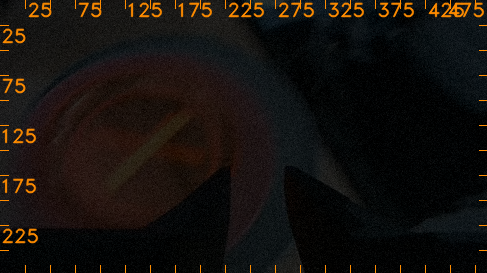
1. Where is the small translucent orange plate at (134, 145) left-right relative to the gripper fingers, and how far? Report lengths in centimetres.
Left: 9.3 centimetres
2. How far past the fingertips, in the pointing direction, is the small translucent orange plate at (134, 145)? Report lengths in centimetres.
10.5 centimetres
